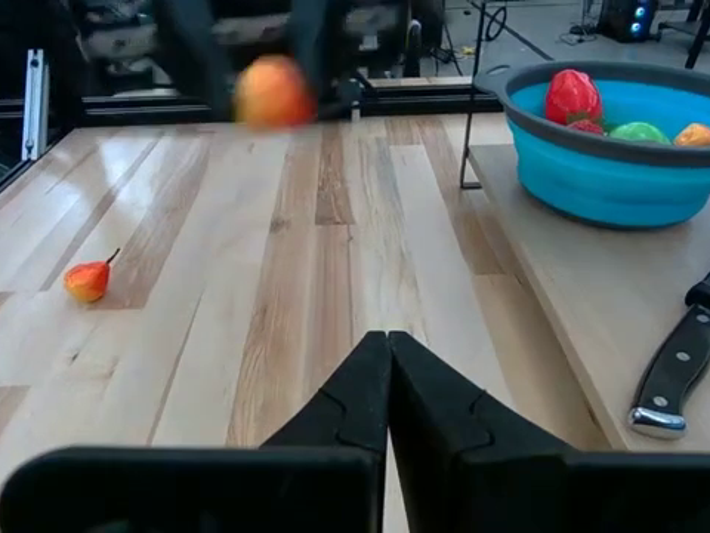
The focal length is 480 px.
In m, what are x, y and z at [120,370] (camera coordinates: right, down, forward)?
(-0.161, 0.072, 0.325)

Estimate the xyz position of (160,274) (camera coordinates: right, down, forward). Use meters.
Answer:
(-0.168, 0.007, 0.409)

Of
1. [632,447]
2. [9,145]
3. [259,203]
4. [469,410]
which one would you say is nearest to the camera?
[469,410]

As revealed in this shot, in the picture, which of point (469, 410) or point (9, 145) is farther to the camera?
point (9, 145)

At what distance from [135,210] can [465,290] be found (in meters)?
0.35

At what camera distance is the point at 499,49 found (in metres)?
3.69

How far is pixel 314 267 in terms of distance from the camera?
1.364 feet

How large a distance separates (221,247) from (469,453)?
40.9 cm

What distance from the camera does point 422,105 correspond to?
699 millimetres

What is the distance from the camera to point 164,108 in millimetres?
696

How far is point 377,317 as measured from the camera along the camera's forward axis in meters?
0.36

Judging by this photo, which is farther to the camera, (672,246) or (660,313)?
(672,246)

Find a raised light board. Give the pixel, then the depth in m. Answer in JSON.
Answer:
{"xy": [564, 320], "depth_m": 0.293}

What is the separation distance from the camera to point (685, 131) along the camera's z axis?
14.80 inches

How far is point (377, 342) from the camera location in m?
0.10

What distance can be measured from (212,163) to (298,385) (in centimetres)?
36.5

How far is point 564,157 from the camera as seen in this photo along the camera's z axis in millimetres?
333

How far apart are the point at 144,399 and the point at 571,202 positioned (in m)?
0.33
